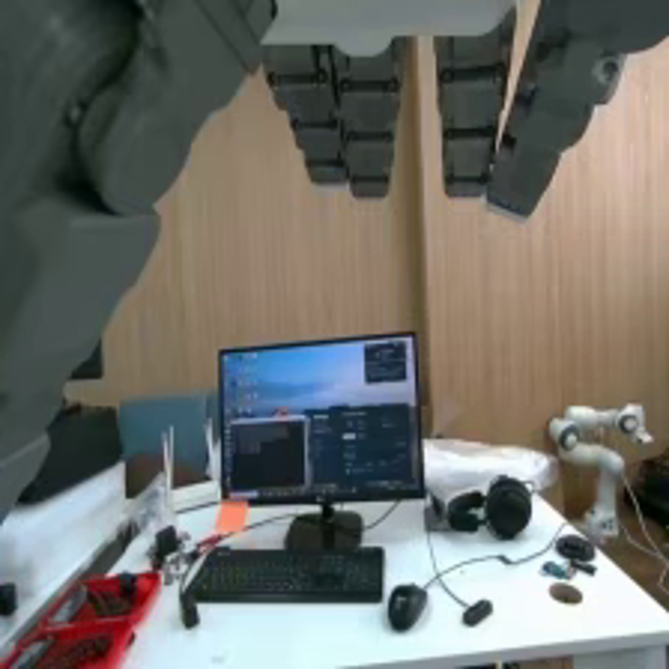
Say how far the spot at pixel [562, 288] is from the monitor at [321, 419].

2.131 meters

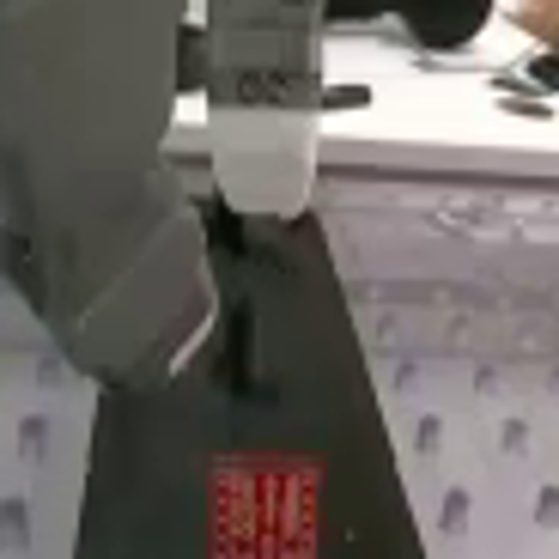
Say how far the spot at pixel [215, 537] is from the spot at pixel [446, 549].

0.060 meters

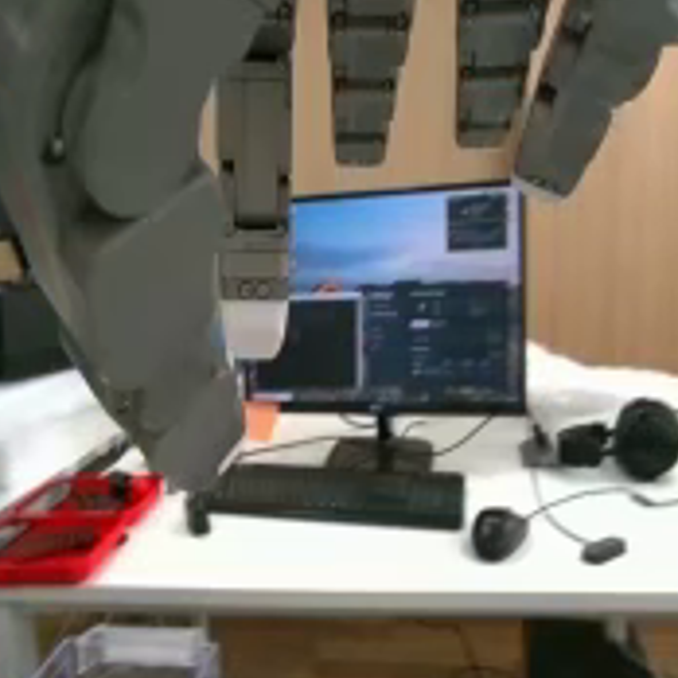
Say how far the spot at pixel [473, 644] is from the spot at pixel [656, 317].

1.395 meters

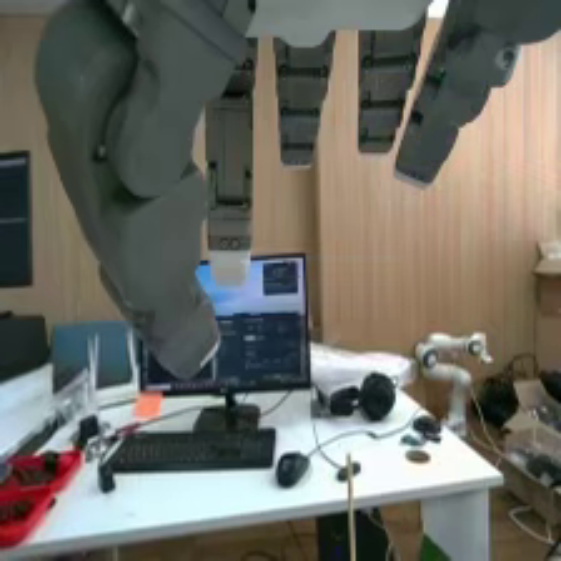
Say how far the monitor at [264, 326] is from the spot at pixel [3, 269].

0.838 meters

